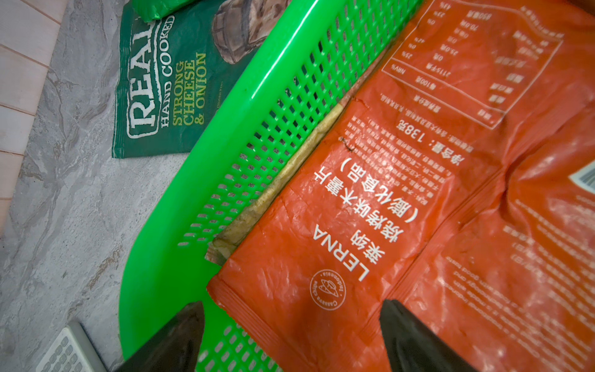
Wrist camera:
How far forward along the gripper's axis does the orange-red chip bag at (484, 78) sit relative to the gripper's fingertips in centimetres? A rough figure will do. Digits only. Answer: 7
Determine if the end effector, advanced 12cm along its pointing direction, would still be short of the dark green bag at (178, 79). Answer: Yes.
Which vertical adjustment, up or down in the camera picture, aims the jaws straight at the green basket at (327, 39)? Answer: up
Find the gripper displacement, left-right and up-down in the camera view, that aligns it with the dark green bag at (178, 79). (Unit: centimetres) A rough figure will do. Answer: left by 12; up by 9
If the gripper were to line up with the orange-red chip bag at (484, 78), would it shift left or right? Answer: right
